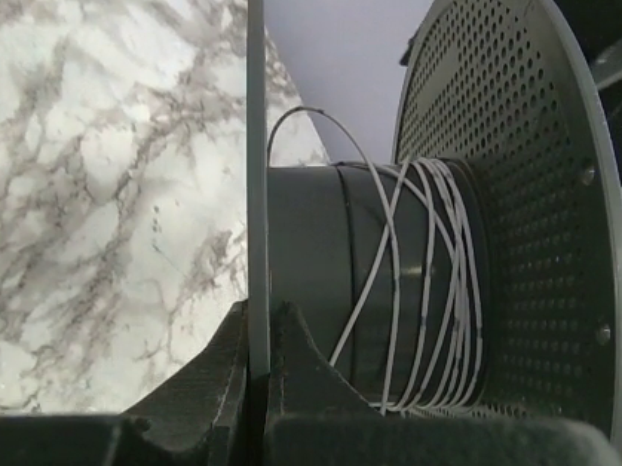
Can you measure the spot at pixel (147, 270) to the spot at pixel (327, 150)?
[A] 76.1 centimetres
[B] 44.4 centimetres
B

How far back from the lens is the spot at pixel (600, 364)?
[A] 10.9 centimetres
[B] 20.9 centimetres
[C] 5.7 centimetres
A

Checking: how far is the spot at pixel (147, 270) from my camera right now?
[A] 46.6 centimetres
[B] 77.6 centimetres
A

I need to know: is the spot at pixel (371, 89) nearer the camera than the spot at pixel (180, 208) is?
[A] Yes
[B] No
B

